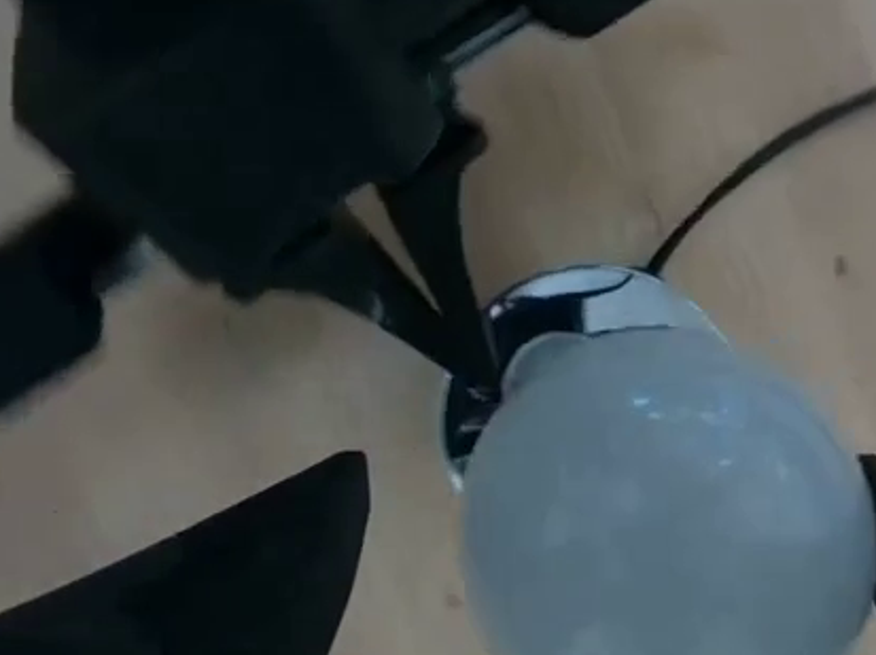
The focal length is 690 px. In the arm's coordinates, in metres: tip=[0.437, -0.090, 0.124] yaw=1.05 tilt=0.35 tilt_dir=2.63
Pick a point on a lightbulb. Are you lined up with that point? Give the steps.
Lightbulb: at (671, 526)
Going straight down, the gripper lands at: (606, 471)
Offset right in the image ~ 0.005 m
Offset up in the image ~ -0.003 m
Image right, in the arm's axes = (cos(yaw), sin(yaw)) = (cos(1.05), sin(1.05)) = (0.498, 0.867)
Image up, in the arm's axes = (-sin(yaw), cos(yaw)) = (-0.867, 0.498)
Move = offset right * image right + offset up * image up = 0.005 * (0.498, 0.867) + (-0.003) * (-0.867, 0.498) = (0.005, 0.003) m
New position = tip + move = (0.437, -0.090) + (0.005, 0.003) = (0.442, -0.087) m
Distance to move = sqrt(0.005**2 + 0.003**2) = 0.006 m
Lined up (within 0.02 m)? 0.006 < 0.02, so yes
